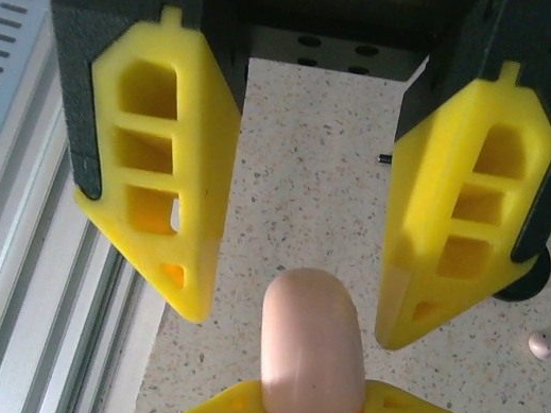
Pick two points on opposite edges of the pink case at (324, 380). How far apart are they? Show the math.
Real span ≈ 1.9 cm
Endpoints: (261, 386), (364, 377)
Apparent span = sqrt((364 - 261)^2 + (386 - 377)^2) = 103 px
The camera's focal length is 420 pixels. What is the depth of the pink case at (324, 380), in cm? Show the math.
Depth = focal length * real span / apparent span = 420 * 1.9 / 103 = 7.7 cm
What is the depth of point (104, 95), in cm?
7.5
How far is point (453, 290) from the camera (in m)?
0.09
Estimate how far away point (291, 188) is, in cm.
27.3
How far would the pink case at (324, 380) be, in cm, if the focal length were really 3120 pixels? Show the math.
Depth = focal length * real span / apparent span = 3120 * 1.9 / 103 = 57.6 cm
